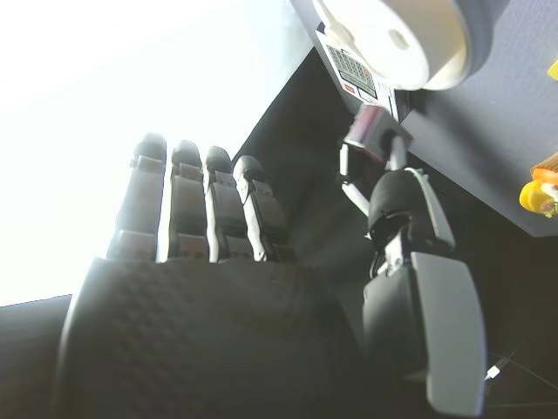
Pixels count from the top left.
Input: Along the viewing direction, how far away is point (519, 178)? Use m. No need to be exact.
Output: About 0.53 m
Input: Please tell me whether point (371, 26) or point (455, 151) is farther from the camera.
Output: Point (455, 151)
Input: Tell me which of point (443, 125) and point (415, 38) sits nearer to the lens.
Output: Point (415, 38)
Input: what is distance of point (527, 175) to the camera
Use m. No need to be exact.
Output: About 0.50 m
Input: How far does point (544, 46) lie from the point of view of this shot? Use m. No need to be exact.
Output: About 0.27 m
